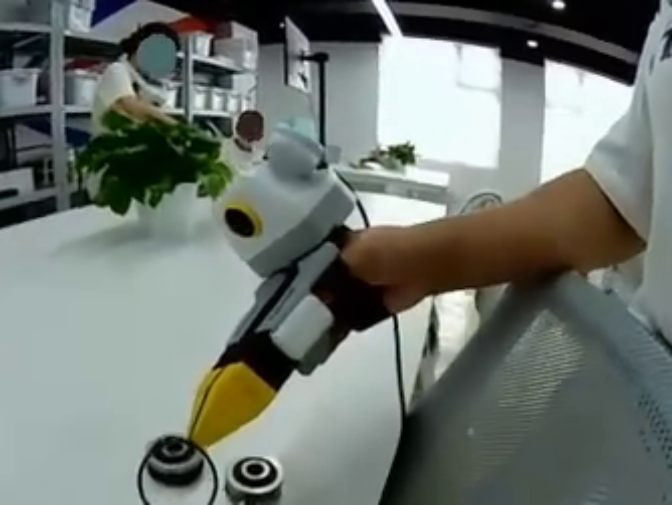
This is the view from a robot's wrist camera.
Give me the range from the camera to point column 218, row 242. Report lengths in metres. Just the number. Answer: 0.91
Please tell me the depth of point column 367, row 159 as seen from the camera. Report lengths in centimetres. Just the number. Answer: 507
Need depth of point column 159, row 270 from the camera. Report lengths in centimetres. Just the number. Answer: 70
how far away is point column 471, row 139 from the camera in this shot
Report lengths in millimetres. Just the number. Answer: 5453
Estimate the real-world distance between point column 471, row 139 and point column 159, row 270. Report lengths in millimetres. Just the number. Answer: 5462
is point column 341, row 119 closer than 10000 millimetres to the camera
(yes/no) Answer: yes
